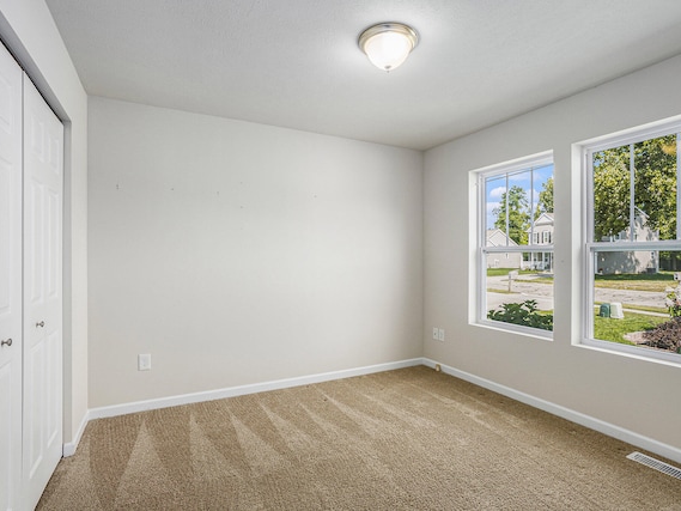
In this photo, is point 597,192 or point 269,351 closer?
point 597,192

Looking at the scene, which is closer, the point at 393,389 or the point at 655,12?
the point at 655,12

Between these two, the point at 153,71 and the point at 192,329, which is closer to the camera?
the point at 153,71

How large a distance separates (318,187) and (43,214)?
7.88ft

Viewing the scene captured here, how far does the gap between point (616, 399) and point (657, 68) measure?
7.35 ft

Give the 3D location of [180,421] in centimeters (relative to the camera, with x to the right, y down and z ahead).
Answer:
(-123, 128, 315)

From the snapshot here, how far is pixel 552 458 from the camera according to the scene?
2509 mm

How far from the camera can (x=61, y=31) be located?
237 cm

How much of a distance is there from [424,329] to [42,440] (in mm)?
3618

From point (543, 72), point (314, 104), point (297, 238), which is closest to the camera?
point (543, 72)

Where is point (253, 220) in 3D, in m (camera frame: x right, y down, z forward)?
(-0.82, -0.33, 3.83)

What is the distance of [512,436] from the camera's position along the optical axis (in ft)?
9.30

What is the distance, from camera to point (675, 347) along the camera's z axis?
259 centimetres

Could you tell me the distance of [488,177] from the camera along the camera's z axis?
4.09 m

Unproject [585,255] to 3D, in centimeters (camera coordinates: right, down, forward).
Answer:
(193, 0, 310)

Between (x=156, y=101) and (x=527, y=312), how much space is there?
3.70m

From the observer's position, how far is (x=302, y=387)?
396 centimetres

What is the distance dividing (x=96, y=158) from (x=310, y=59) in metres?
1.91

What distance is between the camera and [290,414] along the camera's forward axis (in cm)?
328

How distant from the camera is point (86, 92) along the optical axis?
126 inches

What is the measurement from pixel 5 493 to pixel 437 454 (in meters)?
2.23

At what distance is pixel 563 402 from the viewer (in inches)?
123

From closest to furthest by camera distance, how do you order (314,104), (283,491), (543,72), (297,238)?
1. (283,491)
2. (543,72)
3. (314,104)
4. (297,238)
